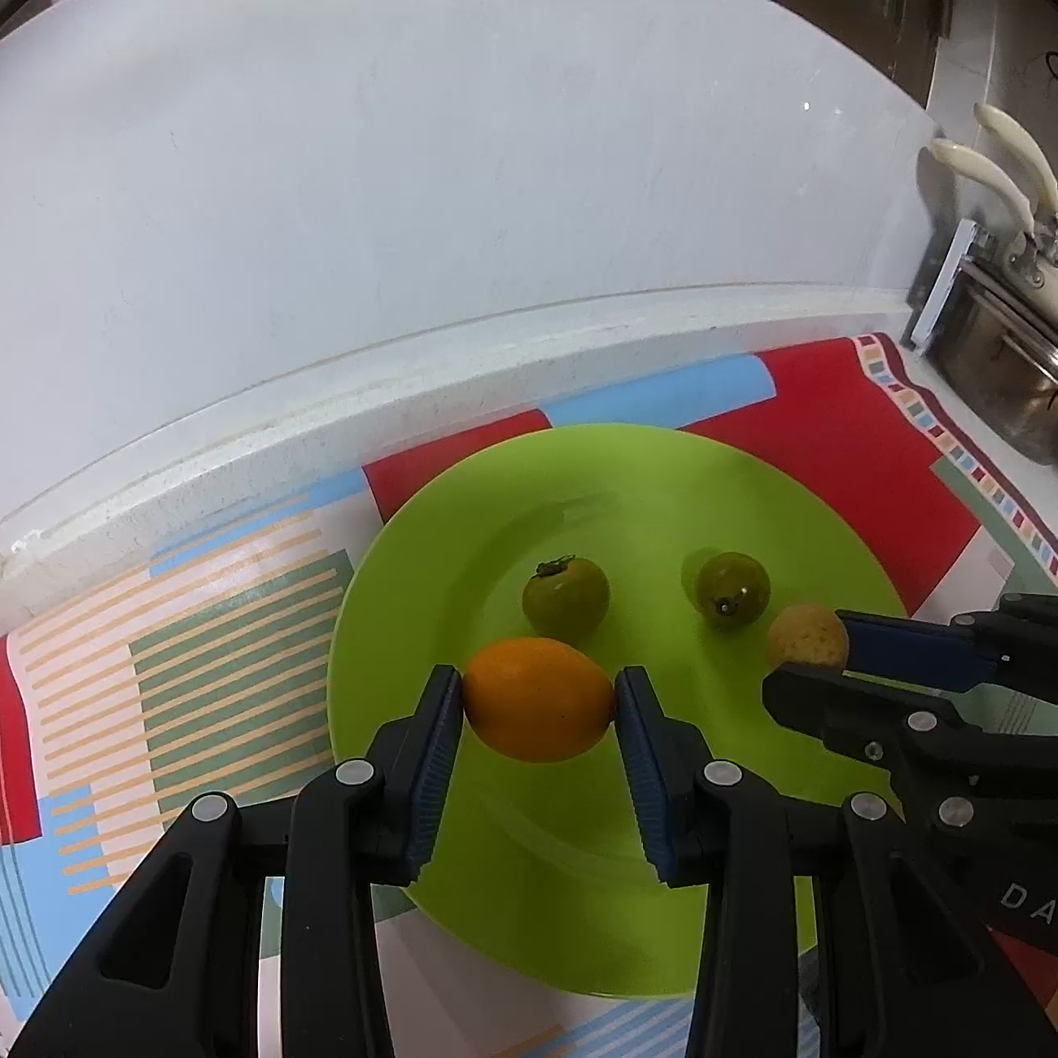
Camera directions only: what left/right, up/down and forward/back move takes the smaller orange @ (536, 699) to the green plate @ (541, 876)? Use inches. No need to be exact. right by 0, down by 2 and forward by 0
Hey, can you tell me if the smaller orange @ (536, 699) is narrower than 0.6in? No.
